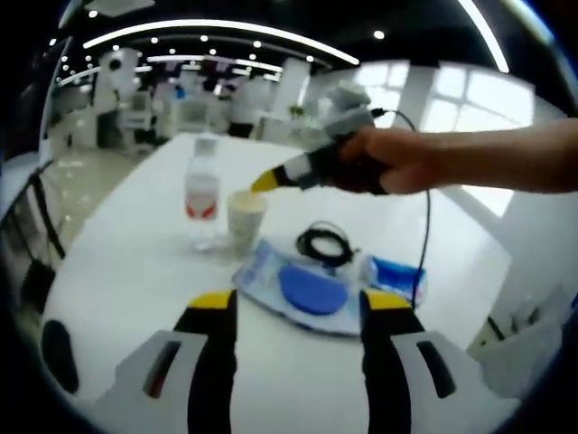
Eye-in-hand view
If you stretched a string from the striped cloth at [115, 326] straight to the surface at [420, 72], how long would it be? The camera can't see the striped cloth from here.
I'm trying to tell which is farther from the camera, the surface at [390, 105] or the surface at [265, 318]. The surface at [390, 105].
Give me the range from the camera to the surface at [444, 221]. Roughly 32.6 in.
